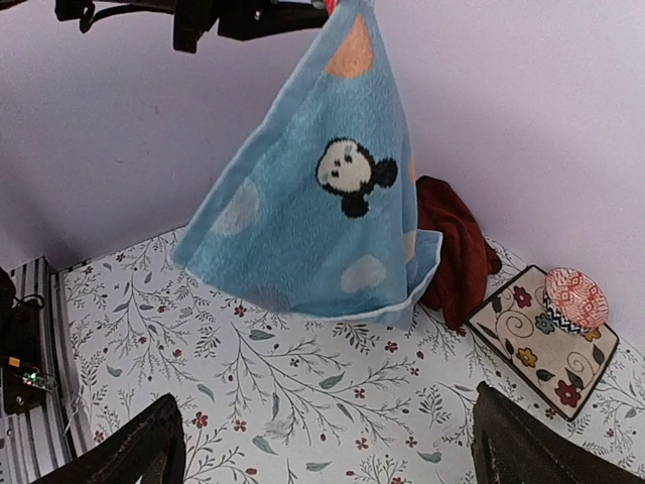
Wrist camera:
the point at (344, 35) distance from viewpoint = 16.4 centimeters.
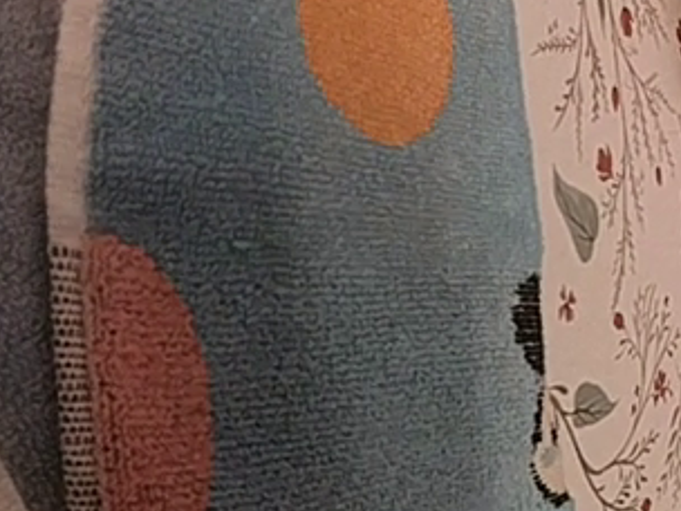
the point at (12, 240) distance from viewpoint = 9.9 centimeters.
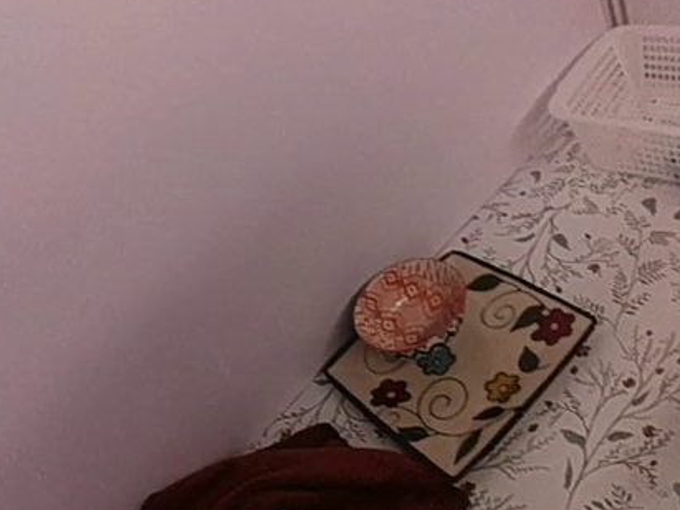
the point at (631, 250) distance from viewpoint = 55.3 centimeters.
